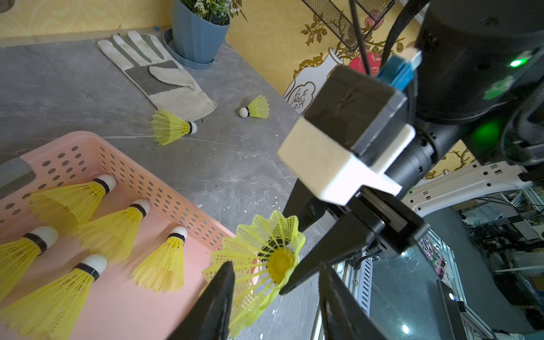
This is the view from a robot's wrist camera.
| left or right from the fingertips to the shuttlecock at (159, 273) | left |
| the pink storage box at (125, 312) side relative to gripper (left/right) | left |
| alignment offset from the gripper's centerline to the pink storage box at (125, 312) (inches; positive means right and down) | -7, 7 |
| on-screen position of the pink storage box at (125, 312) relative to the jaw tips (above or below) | below |
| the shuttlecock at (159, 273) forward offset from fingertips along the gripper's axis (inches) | 4 |
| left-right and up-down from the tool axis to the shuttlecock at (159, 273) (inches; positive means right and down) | -6, 6 |
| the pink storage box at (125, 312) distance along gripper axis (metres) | 0.07 |
